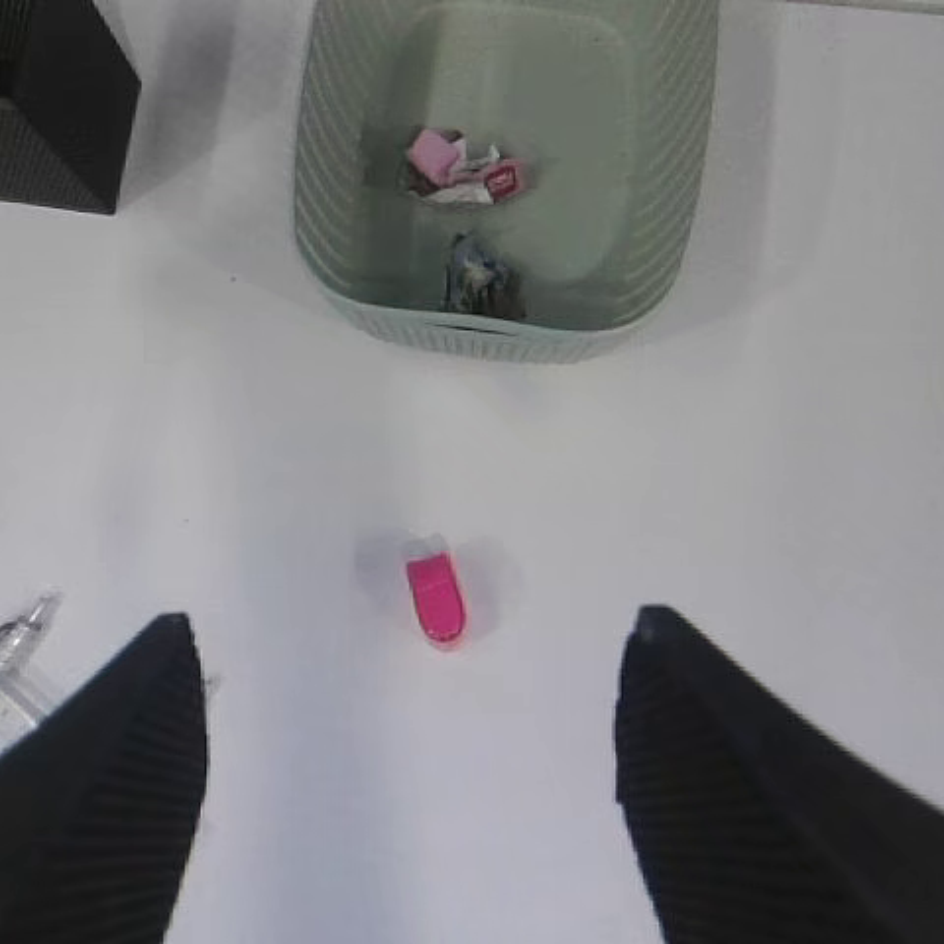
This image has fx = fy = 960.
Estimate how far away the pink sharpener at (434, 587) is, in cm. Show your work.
Actual size: about 3.9 cm
Edges: (426, 556), (450, 646)
Size in pixels = sqrt((450 - 426)^2 + (646 - 556)^2) = 93 px
Distance from the camera = focal length * actual size / size in pixels = 960 * 3.9 / 93 = 40.3 cm
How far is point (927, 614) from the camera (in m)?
0.411
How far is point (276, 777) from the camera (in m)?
0.413
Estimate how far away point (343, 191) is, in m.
0.441
